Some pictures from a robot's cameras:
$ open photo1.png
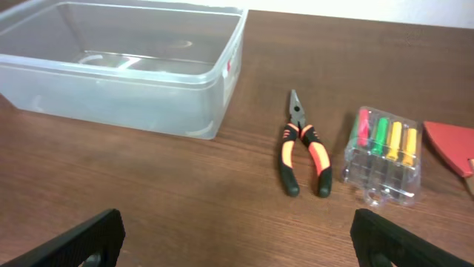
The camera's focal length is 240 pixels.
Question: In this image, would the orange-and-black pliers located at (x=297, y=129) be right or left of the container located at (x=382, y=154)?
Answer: left

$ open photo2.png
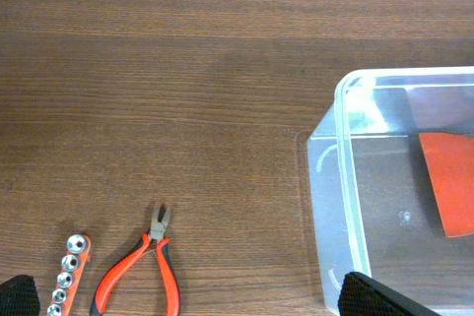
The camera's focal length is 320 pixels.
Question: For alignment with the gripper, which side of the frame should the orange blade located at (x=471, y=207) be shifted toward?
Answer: left

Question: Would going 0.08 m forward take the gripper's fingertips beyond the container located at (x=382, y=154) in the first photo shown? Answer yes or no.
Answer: no

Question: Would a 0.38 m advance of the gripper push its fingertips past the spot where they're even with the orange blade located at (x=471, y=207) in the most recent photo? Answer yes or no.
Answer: yes

